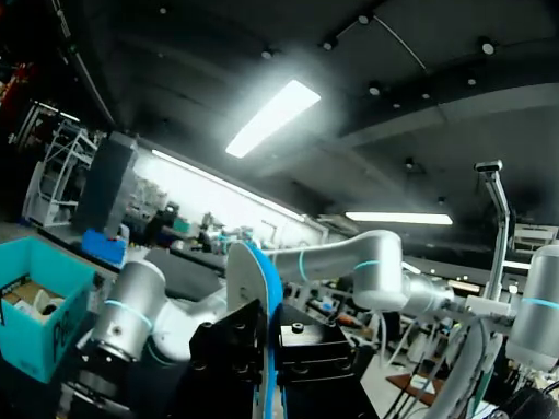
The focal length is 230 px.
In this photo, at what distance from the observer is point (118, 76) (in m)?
2.572

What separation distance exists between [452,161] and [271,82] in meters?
2.402

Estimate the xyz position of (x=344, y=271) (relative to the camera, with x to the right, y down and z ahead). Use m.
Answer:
(0.158, 0.150, 0.535)

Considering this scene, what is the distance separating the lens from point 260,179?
479.1cm

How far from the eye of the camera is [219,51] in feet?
6.664

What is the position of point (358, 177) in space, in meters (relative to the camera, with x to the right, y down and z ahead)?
(1.307, -0.532, 3.674)

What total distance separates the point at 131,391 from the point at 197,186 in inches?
178.05

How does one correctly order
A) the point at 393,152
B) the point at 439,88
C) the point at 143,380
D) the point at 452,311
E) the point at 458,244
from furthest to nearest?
the point at 458,244 → the point at 393,152 → the point at 439,88 → the point at 452,311 → the point at 143,380

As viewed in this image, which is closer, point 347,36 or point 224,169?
point 347,36

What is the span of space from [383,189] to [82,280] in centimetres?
402.5

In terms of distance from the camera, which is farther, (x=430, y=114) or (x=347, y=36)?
(x=430, y=114)

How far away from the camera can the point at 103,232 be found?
136.5 cm

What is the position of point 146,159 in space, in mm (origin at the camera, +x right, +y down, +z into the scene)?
(-2793, -1098, 4232)

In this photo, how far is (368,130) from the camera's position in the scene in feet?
7.745

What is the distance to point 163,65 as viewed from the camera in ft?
7.626

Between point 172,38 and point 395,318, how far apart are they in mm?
4687

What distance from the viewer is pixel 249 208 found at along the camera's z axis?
485.1 centimetres

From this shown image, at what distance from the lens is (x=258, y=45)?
6.125ft

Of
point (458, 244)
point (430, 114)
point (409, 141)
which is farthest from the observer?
point (458, 244)

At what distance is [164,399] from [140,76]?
3.751m

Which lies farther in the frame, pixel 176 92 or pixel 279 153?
pixel 279 153

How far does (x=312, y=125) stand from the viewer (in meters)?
2.869

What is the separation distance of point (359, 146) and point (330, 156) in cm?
59.3
